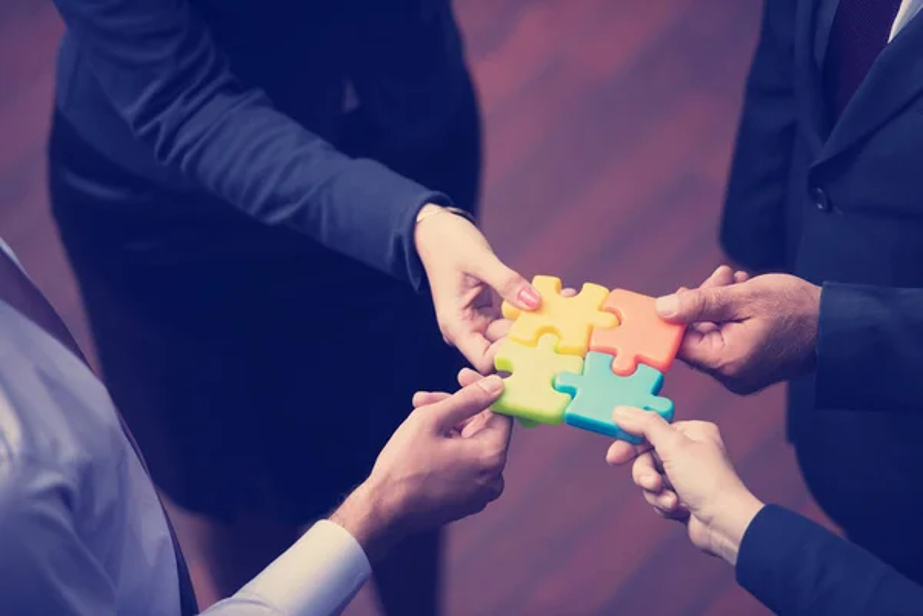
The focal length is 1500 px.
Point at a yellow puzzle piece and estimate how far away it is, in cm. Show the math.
Location: (562, 316)
Edges: (506, 318), (614, 314)
Apparent span = √((614 − 506)² + (318 − 314)²) = 108 px
Physical span ≈ 8.2 cm
Distance = focal length × physical span / apparent span = 1500 × 8.2 / 108 = 113.9 cm
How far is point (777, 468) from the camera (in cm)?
172.3
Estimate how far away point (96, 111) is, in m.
1.205
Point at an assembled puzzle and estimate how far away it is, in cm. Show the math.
Location: (585, 358)
Edges: (496, 367), (679, 347)
Apparent span = √((679 − 496)² + (367 − 347)²) = 184 px
Physical span ≈ 13.8 cm
Distance = focal length × physical span / apparent span = 1500 × 13.8 / 184 = 112.5 cm
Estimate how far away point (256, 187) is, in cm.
115.6
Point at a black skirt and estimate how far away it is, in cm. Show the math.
Location: (249, 330)
Edges: (56, 219), (400, 419)
Apparent span = √((400 − 56)² + (419 − 219)²) = 398 px
Physical span ≈ 34.7 cm
Distance = focal length × physical span / apparent span = 1500 × 34.7 / 398 = 130.8 cm
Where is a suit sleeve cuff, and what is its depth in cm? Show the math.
Location: (386, 219)
Edges: (366, 160), (417, 291)
Apparent span = √((417 − 366)² + (291 − 160)²) = 141 px
Physical span ≈ 10.8 cm
Distance = focal length × physical span / apparent span = 1500 × 10.8 / 141 = 114.9 cm
